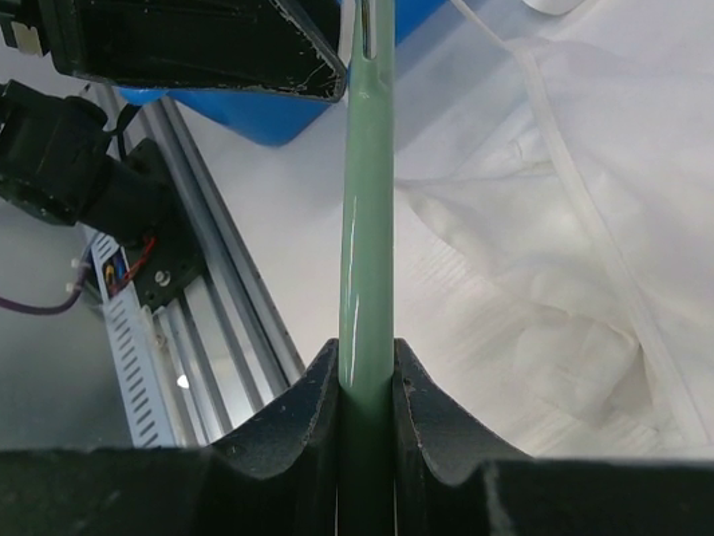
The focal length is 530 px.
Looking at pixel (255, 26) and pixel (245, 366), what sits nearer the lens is pixel (255, 26).
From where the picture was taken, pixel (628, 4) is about twelve inches away.
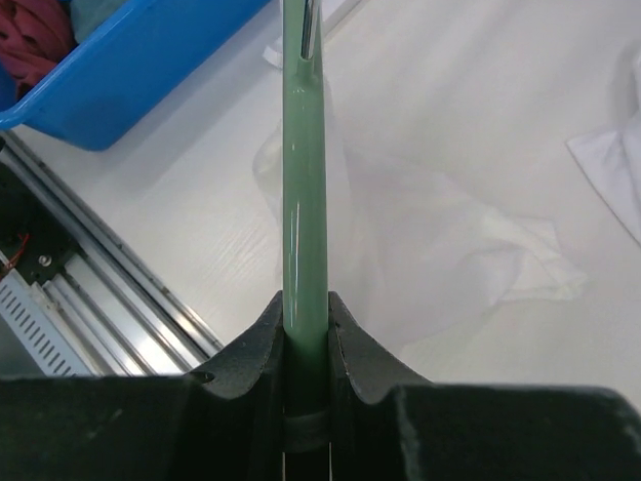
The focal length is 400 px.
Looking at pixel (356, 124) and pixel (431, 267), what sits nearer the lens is pixel (431, 267).
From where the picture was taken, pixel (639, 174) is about thirteen inches away.
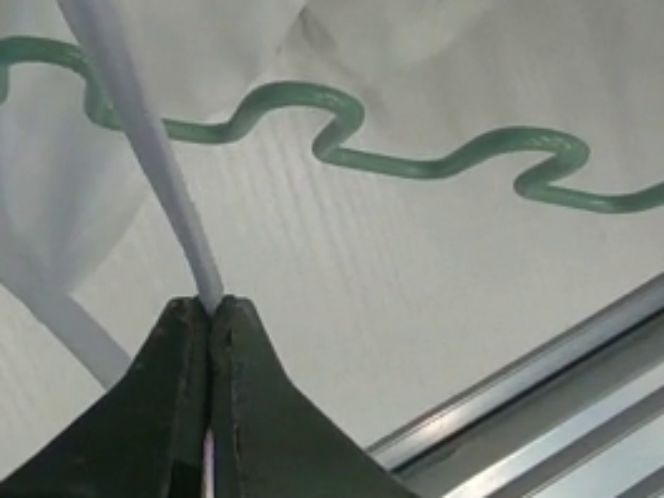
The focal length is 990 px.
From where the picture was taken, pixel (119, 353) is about ten inches away.
